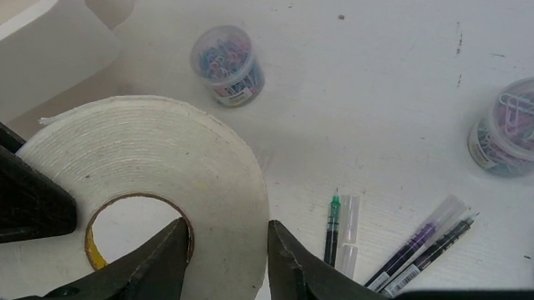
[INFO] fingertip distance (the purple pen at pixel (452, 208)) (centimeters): 21.6
